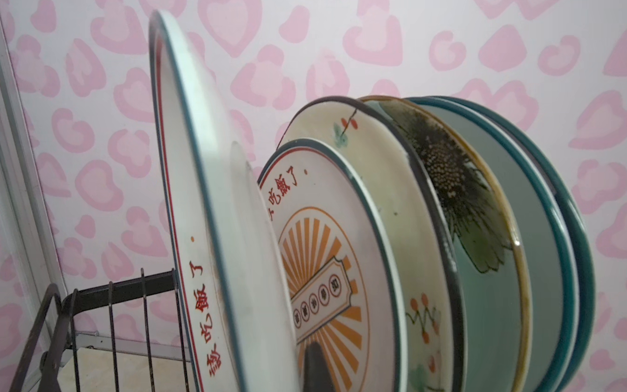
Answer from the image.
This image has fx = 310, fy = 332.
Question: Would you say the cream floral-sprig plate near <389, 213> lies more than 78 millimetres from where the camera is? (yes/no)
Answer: yes

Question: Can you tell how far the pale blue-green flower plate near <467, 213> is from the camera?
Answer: approximately 157 millimetres

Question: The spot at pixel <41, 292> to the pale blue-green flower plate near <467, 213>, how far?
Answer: approximately 588 millimetres

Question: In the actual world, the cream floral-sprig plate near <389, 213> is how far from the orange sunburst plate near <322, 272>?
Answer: approximately 63 millimetres

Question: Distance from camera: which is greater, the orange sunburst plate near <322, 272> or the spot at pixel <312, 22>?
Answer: the spot at pixel <312, 22>

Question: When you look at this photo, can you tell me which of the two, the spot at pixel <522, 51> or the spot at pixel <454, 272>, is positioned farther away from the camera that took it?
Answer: the spot at pixel <522, 51>

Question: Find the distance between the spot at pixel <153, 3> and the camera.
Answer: approximately 338 millimetres

